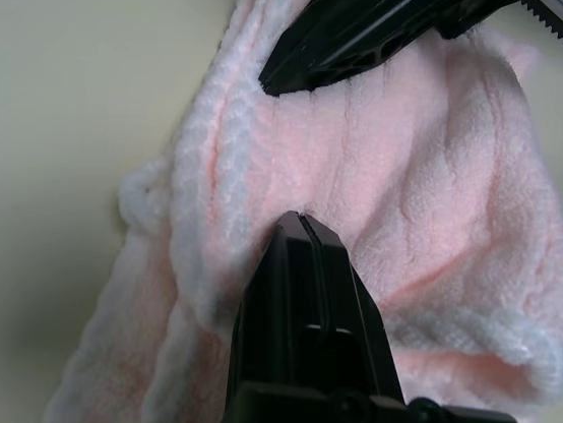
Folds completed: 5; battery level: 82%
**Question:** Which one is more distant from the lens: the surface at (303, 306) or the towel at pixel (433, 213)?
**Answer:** towel at pixel (433, 213)

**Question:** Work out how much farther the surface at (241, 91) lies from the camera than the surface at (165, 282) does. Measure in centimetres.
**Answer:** 2.3

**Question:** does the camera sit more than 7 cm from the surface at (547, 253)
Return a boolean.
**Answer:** true

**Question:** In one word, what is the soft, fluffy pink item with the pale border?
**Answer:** Towel

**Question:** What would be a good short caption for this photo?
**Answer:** Black gripper over crumpled pink cloth

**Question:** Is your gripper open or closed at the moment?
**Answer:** Open

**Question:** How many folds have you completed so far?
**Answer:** I have completed 5 folds so far.

